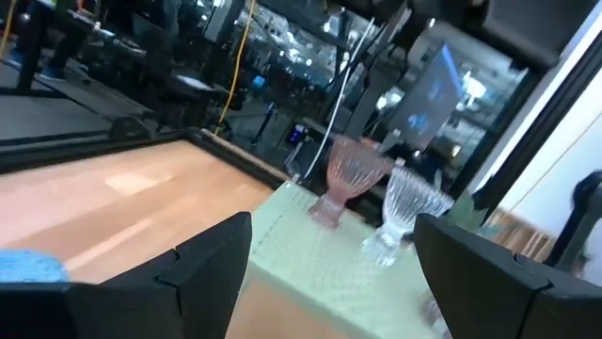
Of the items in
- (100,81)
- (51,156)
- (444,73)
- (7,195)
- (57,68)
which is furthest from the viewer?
(100,81)

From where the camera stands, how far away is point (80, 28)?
1.88m

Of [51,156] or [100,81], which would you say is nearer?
[51,156]

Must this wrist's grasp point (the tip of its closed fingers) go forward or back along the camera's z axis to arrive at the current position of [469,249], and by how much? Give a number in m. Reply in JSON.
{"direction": "back", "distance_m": 0.033}

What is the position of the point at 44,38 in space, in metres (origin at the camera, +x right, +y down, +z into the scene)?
(-2.116, -1.099, 2.463)

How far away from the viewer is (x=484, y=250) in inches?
2.97

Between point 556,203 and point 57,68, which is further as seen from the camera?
point 57,68

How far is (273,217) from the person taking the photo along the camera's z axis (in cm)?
28.6

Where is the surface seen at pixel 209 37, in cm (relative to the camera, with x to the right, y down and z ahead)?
(-92.8, -133.2, 297.9)

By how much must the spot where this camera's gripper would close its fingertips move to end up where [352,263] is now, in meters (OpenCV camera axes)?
(0.035, 0.065, 0.172)

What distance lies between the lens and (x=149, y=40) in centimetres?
222.0

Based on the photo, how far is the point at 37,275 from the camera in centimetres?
22.3

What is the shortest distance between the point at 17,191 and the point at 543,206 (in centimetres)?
320.4

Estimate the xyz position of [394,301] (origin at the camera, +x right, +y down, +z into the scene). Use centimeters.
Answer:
(7.7, 10.9, 25.6)

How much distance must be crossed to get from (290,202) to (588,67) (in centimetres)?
70.0

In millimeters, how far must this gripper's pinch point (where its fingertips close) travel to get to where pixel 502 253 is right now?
53

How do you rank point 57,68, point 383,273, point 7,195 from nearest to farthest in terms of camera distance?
point 383,273
point 7,195
point 57,68

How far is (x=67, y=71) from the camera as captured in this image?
330.6 centimetres

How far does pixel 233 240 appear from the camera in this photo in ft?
0.29

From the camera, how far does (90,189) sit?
40.5 cm

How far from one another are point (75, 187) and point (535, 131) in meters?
0.87

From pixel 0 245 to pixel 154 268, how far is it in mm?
322

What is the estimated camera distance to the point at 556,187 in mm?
2463

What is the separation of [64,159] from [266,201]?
325 mm

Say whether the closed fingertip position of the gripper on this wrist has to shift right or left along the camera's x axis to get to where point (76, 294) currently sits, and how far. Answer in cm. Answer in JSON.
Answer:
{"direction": "left", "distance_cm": 3.7}

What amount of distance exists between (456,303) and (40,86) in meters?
3.61

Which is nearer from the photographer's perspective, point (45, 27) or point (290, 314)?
point (290, 314)
